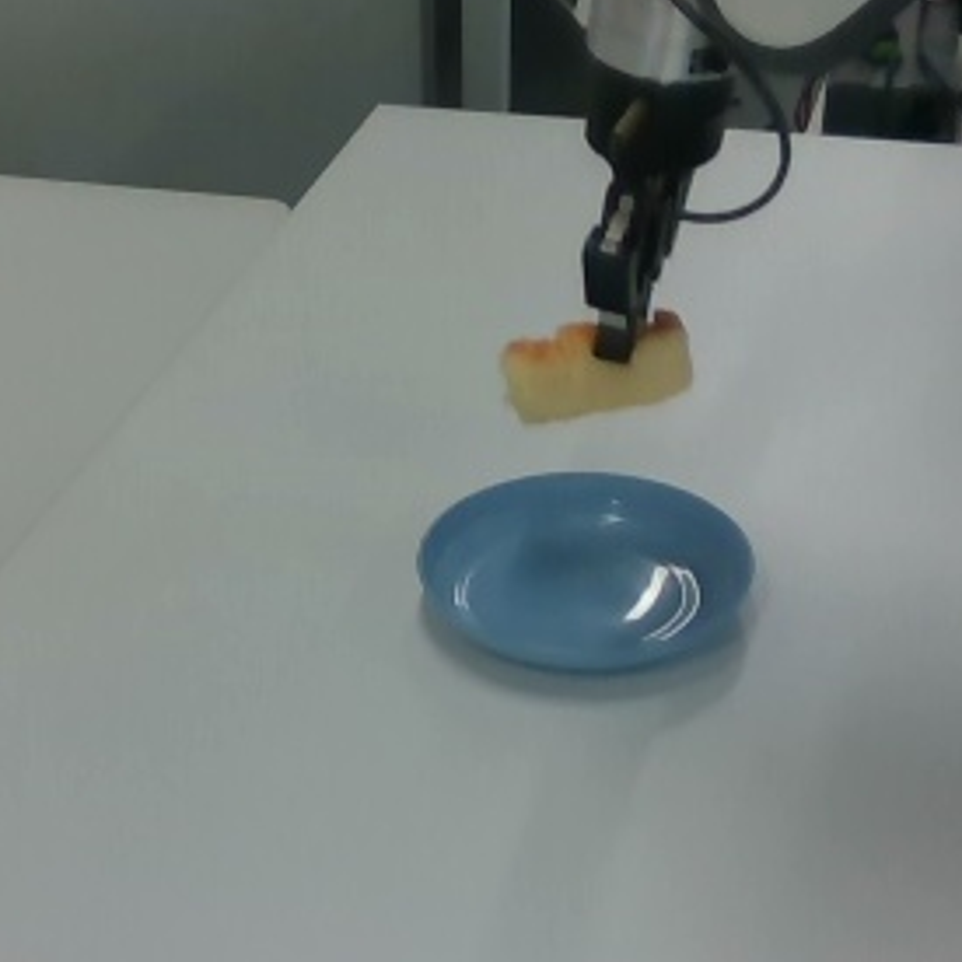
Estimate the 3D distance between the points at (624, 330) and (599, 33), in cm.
18.1
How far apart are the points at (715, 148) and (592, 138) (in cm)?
6.6
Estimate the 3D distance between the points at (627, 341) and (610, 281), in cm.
6.9
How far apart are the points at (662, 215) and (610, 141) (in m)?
0.06
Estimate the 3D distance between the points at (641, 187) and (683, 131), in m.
0.04
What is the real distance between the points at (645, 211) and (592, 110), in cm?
6.1
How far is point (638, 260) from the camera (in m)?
1.19
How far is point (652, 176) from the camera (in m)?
1.14
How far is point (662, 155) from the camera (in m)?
1.13
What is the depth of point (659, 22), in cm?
108.0
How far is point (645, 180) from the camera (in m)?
1.14
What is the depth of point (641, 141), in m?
1.13
